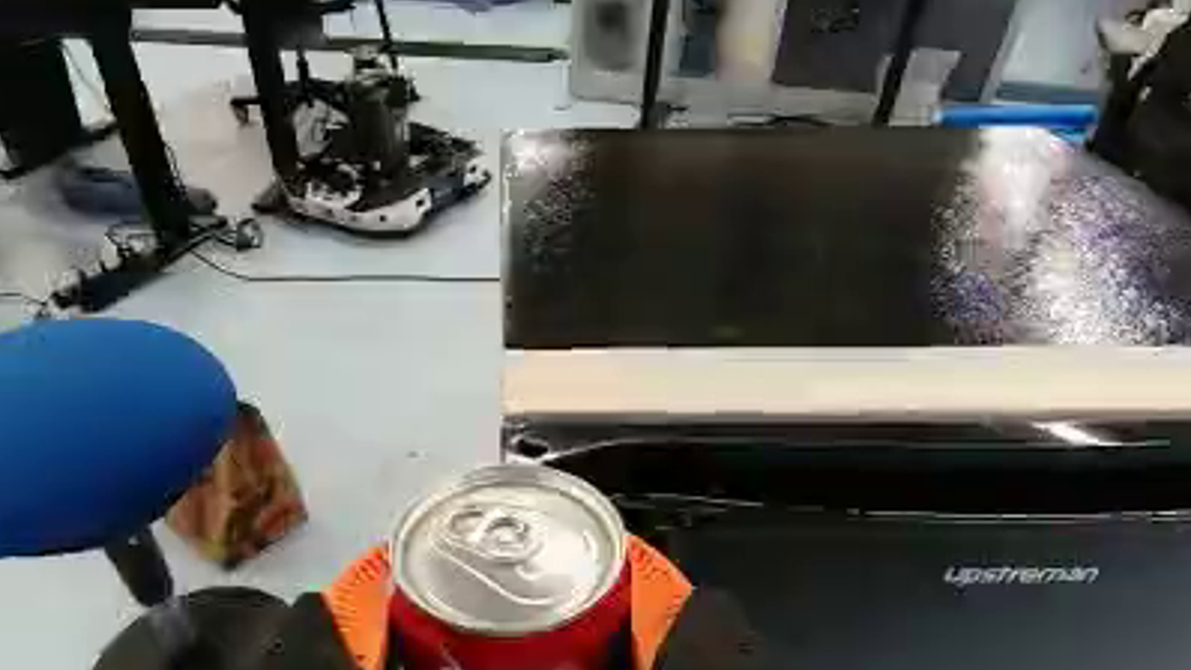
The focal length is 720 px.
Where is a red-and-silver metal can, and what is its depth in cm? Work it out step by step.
Position in the image: (513, 557)
Endpoints: (402, 665), (614, 665)
Apparent size = 614 − 402 = 212 px
Physical size ≈ 4.8 cm
Distance = focal length × physical size ÷ apparent size = 720 × 4.8 ÷ 212 = 16.3 cm
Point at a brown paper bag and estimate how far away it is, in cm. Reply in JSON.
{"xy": [240, 506], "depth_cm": 118.3}
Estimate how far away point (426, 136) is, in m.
2.432
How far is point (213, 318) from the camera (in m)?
1.868
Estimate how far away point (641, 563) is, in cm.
17.5
